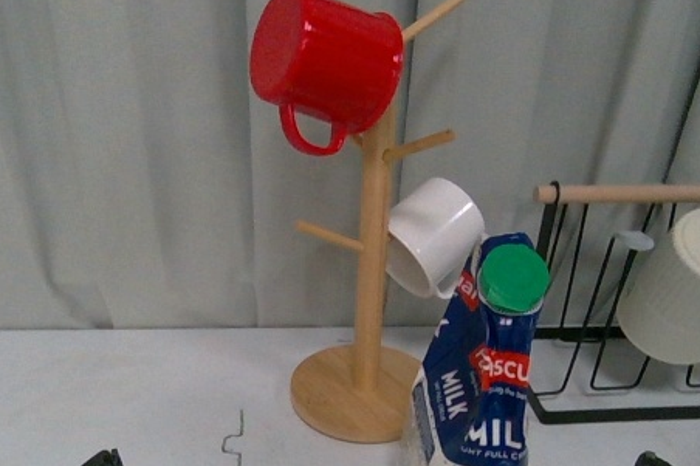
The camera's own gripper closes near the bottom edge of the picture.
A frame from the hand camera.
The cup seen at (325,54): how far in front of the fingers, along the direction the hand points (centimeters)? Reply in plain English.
The forward distance from the fingertips along the approach axis to the cup seen at (325,54) is 28.6 centimeters.
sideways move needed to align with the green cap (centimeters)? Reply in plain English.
To be in line with the green cap, the fingertips should slide 8.2 centimeters to the right.
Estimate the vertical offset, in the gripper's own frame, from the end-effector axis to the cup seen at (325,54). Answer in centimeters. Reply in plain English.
The gripper's vertical error to the cup seen at (325,54), expressed in its own frame, is 3.0 centimeters up.
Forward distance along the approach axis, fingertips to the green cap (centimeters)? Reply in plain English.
For the fingertips to be even with the green cap, the arm must advance 16.9 centimeters.
